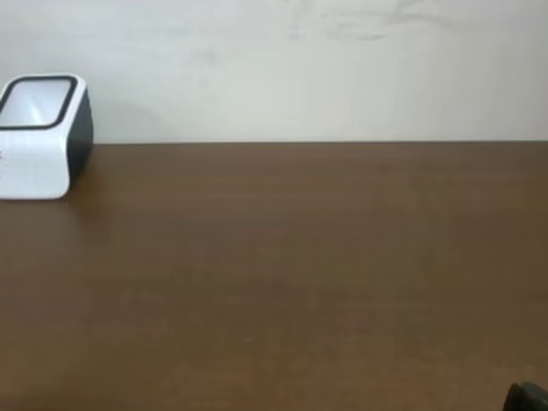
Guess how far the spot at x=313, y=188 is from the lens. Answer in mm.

Its depth is about 530 mm.

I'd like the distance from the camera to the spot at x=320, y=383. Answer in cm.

The depth is 31.9 cm.

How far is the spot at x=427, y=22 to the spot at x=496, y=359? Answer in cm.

It comes to 36.7 cm.

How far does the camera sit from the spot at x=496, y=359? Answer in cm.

Roughly 33.6 cm from the viewpoint.

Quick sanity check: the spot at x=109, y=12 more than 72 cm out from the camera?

nope

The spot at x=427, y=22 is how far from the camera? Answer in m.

It's about 0.574 m away.

